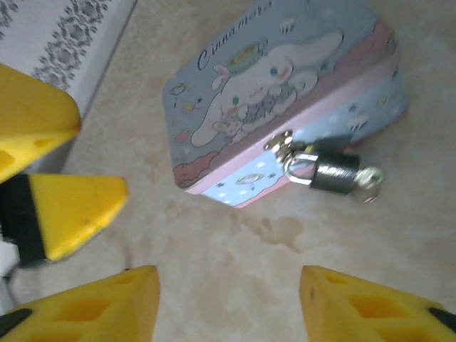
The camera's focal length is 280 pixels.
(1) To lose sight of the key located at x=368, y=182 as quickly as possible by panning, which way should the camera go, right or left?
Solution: left
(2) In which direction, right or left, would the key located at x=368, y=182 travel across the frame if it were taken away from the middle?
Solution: right
